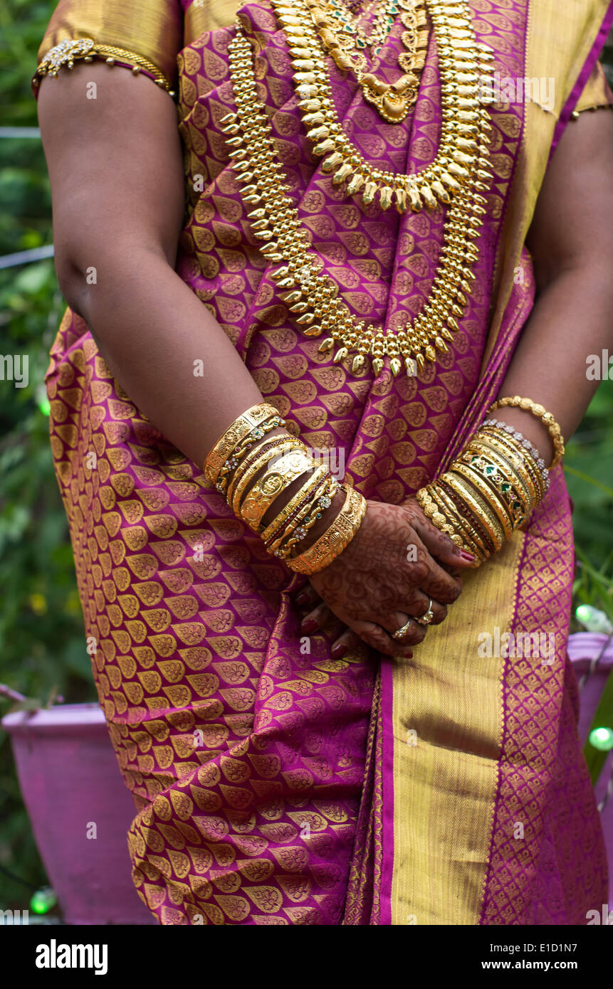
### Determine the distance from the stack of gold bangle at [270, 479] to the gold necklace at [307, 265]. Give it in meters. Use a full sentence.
The estimated distance from the gold necklace at [307, 265] to the stack of gold bangle at [270, 479] is 0.177 m.

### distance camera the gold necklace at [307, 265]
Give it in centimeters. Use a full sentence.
Relative to the camera, the gold necklace at [307, 265] sits at a depth of 89.4 cm.

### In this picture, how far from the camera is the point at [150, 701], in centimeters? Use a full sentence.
From the lens, the point at [150, 701] is about 90.2 cm away.

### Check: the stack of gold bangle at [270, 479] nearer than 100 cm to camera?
Yes.

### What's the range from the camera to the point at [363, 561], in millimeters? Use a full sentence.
In this image, the depth of the point at [363, 561] is roughly 849 mm.

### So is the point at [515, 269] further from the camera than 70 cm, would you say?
Yes.

